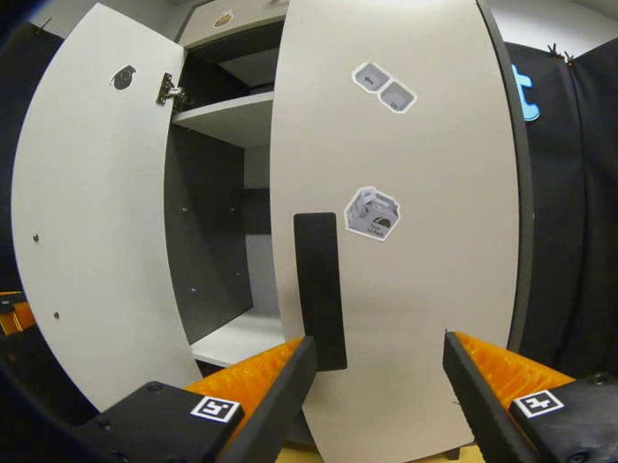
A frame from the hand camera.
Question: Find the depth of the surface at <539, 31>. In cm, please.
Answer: Around 66.5 centimeters.

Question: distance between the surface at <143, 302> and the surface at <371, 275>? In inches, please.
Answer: Around 12.9 inches.

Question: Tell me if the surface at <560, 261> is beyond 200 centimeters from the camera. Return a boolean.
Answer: False

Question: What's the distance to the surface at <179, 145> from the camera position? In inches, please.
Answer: Around 17.4 inches.

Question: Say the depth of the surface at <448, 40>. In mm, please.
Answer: Around 240 millimeters.

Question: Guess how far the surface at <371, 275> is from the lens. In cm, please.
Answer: Around 28.9 centimeters.

